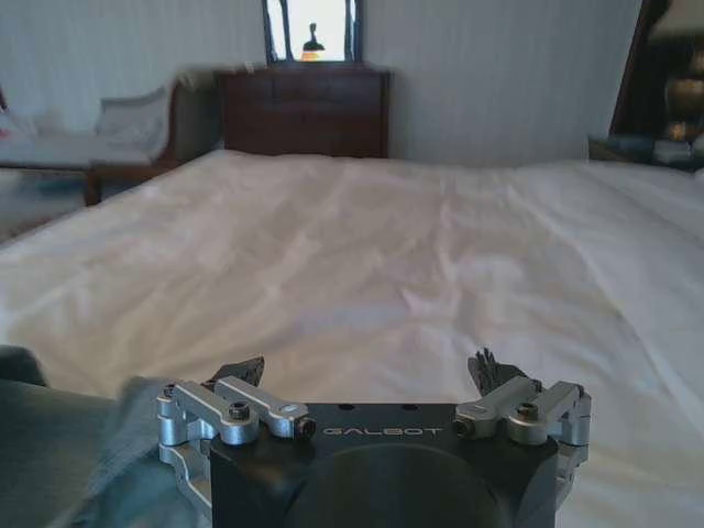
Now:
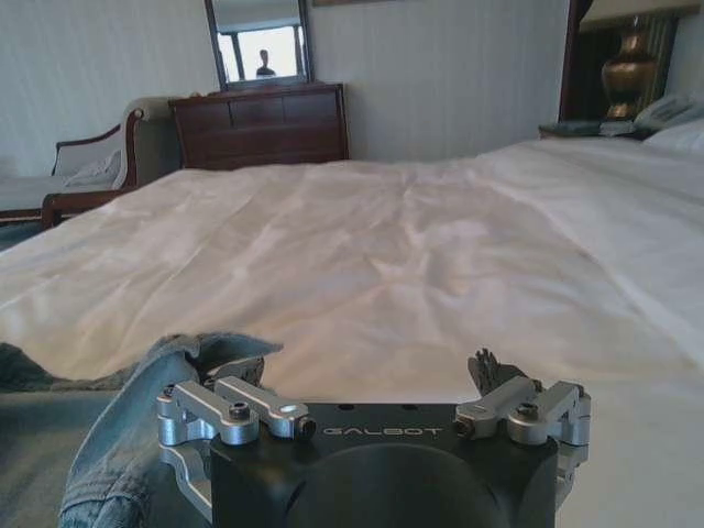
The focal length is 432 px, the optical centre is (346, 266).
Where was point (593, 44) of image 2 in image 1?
[660, 50]
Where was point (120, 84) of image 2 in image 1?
[168, 47]
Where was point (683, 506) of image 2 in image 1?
out of view
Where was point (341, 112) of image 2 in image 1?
[385, 99]
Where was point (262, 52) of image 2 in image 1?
[311, 25]
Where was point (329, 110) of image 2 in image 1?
[373, 97]
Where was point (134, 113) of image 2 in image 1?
[179, 81]
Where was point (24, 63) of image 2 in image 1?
[78, 18]
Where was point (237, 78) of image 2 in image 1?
[283, 49]
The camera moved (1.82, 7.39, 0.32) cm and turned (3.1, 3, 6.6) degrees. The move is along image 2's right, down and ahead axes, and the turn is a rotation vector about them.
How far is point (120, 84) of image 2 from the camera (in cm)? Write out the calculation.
Same point in image 1: (168, 47)
Lens distortion: small
Without the rotation = (168, 47) rotated by (-3.1, -3, -6.6) degrees = (123, 94)
Disparity in y = 94 - 84 = 10 px
Pixels from centre = 94 - 266 = -172 px
Depth = (focal length · move down - pixels from centre · move ahead) / disparity = (432 · 7.39 - (-172) · 0.32) / 10 = (3192.48 - (-55.04)) / 10 = 3247.52 / 10 = 324.8 cm
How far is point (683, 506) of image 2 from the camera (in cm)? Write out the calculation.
Same point in image 1: out of view, so can't triangulate
Depth ≈ 25.2 cm
